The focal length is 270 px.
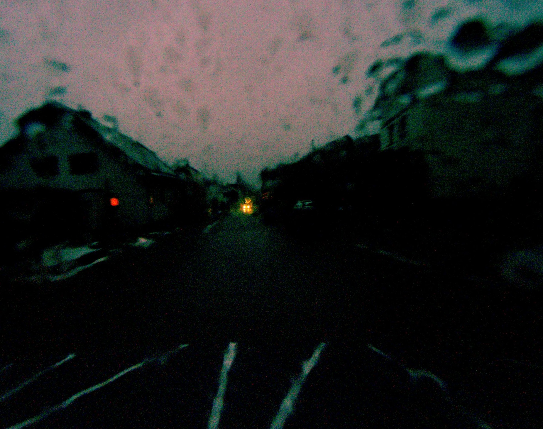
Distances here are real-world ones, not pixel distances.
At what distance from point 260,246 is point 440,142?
9168 millimetres

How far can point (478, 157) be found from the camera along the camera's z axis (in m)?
12.7

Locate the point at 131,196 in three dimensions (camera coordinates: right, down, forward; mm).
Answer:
(-9618, -1223, 16893)

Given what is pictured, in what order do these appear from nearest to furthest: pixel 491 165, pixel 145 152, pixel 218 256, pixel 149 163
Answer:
pixel 218 256 → pixel 491 165 → pixel 149 163 → pixel 145 152

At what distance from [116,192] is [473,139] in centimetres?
1957

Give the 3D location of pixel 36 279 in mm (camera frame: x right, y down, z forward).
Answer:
(-4994, 1389, 4989)

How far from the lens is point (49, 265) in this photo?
5465 mm

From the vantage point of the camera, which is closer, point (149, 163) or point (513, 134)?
point (513, 134)

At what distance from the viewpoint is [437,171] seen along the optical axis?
1294 cm

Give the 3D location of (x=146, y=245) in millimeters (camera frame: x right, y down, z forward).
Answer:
(-5594, 1372, 11053)

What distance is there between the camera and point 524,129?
1268 centimetres

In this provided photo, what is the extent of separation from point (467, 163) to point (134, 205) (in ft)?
59.7

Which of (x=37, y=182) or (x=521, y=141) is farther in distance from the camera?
(x=37, y=182)

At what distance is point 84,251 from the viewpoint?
711 centimetres

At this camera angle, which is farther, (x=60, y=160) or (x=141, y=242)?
(x=60, y=160)

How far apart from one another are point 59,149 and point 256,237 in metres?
14.5

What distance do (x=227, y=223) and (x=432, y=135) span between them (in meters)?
18.8

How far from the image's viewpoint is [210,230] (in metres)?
18.7

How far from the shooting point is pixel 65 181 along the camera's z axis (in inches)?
635

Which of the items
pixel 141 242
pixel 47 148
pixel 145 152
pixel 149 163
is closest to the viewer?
pixel 141 242

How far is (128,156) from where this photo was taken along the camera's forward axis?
657 inches

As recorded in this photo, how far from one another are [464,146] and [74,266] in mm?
15351

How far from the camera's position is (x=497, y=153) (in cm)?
1264
